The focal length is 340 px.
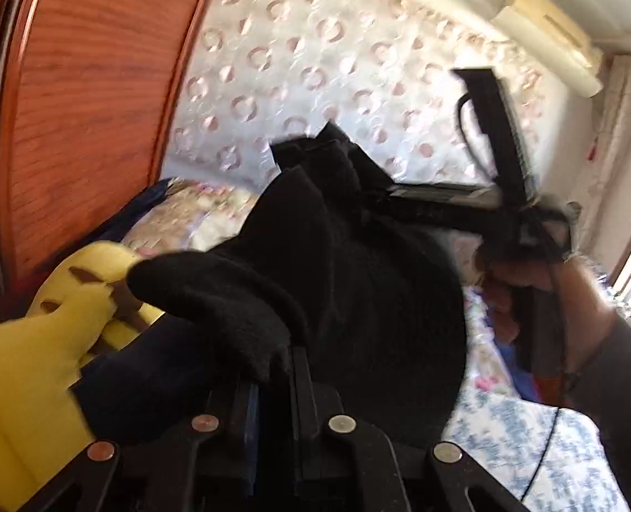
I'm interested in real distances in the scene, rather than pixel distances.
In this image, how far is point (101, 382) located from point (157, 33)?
91.7 cm

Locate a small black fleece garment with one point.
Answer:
[355,291]

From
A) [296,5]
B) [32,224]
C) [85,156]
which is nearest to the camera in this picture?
[32,224]

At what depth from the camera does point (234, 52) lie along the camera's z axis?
1.729 m

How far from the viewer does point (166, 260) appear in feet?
0.408

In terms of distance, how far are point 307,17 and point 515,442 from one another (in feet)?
6.853

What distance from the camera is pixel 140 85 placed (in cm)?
74.8

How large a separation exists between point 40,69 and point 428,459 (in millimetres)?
664

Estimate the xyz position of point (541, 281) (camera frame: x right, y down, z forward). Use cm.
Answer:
(15.0, 1.4, 19.1)

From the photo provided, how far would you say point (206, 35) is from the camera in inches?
65.73

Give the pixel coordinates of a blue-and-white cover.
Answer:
(547,469)

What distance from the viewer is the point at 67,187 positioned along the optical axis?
1.949 ft

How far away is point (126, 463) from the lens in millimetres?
58

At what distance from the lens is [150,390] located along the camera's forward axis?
13.1cm

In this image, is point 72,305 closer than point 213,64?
Yes

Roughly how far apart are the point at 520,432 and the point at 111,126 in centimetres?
100.6

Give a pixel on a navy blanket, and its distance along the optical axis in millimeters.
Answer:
[151, 373], 136 millimeters

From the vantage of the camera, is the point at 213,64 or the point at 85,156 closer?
the point at 85,156

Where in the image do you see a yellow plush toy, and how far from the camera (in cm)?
(24, 379), 19.4 cm

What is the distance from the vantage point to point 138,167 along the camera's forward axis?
3.106ft

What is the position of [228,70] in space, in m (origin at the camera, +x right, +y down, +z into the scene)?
(-0.484, -1.108, 1.778)
